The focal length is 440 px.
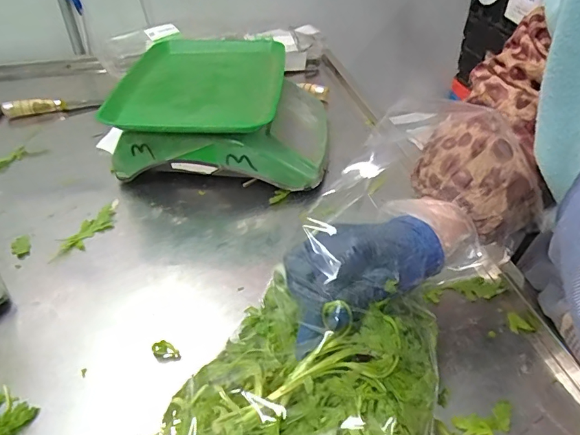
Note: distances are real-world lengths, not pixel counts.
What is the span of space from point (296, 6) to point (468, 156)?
2.380ft

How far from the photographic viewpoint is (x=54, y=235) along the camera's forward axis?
0.524 metres

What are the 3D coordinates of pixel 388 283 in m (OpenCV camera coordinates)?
(0.070, 0.046, 0.309)

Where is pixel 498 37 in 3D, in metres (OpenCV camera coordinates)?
(0.485, -0.419, 1.019)

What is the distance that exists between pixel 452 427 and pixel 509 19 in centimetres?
95.9

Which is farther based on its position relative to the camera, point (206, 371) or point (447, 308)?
point (447, 308)

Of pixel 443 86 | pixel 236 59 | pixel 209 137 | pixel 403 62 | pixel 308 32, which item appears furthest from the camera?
pixel 443 86

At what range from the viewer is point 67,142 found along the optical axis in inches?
28.04

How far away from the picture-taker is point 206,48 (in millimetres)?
718

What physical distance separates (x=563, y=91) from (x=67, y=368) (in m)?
0.451

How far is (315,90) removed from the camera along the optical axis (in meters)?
0.796

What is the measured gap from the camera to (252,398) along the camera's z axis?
283mm

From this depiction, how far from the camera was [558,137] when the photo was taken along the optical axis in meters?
0.298

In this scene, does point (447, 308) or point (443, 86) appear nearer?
point (447, 308)

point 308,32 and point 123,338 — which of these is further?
point 308,32

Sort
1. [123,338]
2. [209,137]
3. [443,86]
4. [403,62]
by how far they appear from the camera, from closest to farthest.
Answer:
[123,338] < [209,137] < [403,62] < [443,86]

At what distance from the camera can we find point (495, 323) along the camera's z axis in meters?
0.428

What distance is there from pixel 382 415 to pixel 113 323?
28.2 cm

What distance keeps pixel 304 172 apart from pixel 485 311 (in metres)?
0.267

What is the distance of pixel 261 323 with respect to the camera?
1.178 ft

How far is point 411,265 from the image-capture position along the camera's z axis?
0.321m

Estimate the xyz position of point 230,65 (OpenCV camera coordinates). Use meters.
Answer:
(-0.092, -0.236, 0.675)

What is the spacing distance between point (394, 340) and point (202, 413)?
14.5cm
